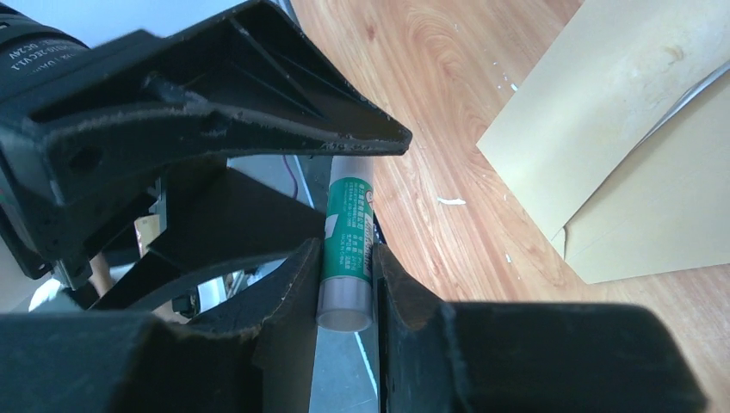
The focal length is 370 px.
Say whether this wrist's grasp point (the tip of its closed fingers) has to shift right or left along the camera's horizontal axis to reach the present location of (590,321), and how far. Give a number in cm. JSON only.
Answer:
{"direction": "right", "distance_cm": 2.7}

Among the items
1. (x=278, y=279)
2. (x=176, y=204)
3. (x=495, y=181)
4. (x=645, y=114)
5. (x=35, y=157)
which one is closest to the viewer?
(x=35, y=157)

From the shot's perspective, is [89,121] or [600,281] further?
[600,281]

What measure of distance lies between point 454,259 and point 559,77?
167 millimetres

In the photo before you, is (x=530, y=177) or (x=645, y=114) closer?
(x=645, y=114)

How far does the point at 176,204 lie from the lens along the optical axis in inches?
6.65

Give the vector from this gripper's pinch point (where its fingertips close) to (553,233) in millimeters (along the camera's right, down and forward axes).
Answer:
(133, 1, 94)

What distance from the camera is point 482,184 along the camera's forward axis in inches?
11.58

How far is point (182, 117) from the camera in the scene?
0.10 metres

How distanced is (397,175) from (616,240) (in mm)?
211

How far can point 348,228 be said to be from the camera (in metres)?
0.14

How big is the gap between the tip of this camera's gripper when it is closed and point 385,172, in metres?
0.26

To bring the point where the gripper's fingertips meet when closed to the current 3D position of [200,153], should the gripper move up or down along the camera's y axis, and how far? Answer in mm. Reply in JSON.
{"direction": "up", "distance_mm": 33}

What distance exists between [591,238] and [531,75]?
0.375 feet

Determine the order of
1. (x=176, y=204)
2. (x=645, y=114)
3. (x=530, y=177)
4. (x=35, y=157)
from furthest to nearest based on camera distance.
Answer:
(x=530, y=177) → (x=645, y=114) → (x=176, y=204) → (x=35, y=157)

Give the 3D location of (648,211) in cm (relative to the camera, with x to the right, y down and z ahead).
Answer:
(15.6, 0.4, 19.9)

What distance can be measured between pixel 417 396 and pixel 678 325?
21.7 cm

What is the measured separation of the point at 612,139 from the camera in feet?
0.68

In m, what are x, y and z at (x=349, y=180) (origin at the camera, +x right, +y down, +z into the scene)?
(-0.005, -0.010, 0.157)

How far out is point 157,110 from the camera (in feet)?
0.30

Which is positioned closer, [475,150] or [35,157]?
[35,157]

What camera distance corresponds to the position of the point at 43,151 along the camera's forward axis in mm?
76

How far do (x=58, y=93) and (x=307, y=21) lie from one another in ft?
1.65

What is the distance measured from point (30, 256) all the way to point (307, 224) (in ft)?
0.38

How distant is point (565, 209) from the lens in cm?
23.6

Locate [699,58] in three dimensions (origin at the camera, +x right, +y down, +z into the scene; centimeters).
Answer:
(16.1, -6.9, 17.4)

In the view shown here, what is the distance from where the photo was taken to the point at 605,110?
211 millimetres
